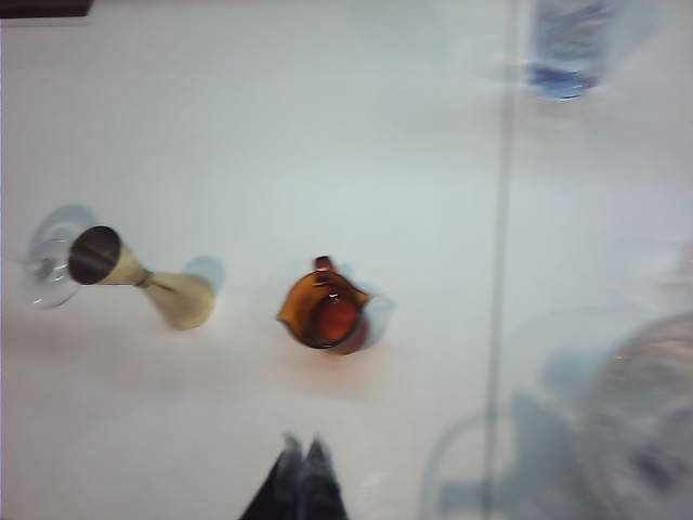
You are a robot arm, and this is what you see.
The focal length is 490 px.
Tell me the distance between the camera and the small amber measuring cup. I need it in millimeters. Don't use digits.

four hundred seventeen millimetres

